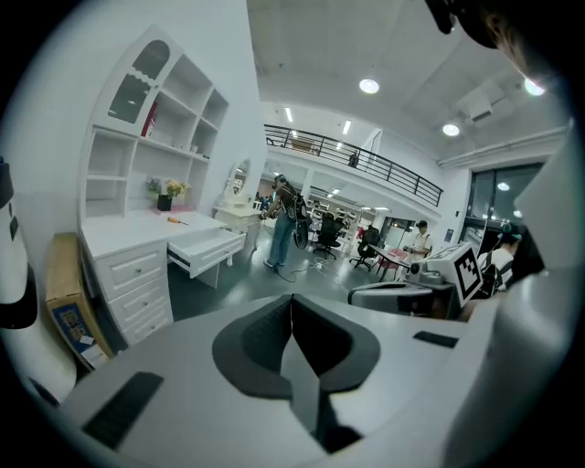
<question>For this image, determine the depth of the point at column 210, row 224.</question>
<answer>3.5 ft</answer>
<question>For this image, determine the depth of the point at column 327, row 168.</question>
<answer>14.2 ft</answer>
<question>For this image, determine the depth of the point at column 348, row 207.</question>
<answer>16.4 ft</answer>
<question>For this image, determine the depth of the point at column 363, row 207.</question>
<answer>17.9 ft</answer>
<question>For this image, determine the depth of the point at column 288, row 332.</question>
<answer>0.3 ft</answer>
<question>For this image, determine the depth of the point at column 173, row 175.</question>
<answer>3.4 ft</answer>
<question>Report the depth value at the point at column 257, row 144.</question>
<answer>7.5 ft</answer>
<question>Give the 3D distance separating the point at column 173, row 175 and the point at column 210, row 224.</question>
<answer>2.1 ft</answer>
